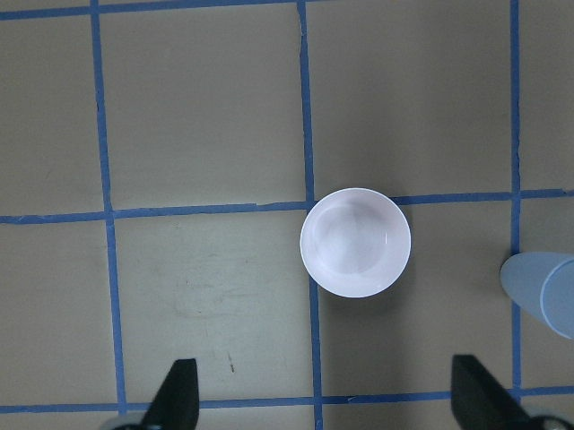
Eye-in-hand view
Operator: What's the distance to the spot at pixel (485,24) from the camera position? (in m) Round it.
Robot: 0.47 meters.
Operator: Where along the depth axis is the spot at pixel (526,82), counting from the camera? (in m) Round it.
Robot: 0.48 meters.
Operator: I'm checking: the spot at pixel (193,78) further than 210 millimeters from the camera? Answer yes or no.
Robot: Yes.
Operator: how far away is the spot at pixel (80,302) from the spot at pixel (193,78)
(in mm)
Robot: 302 millimeters.
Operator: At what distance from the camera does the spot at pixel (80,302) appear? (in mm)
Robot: 504 millimeters.
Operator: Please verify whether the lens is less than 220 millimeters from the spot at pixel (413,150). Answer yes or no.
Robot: No.
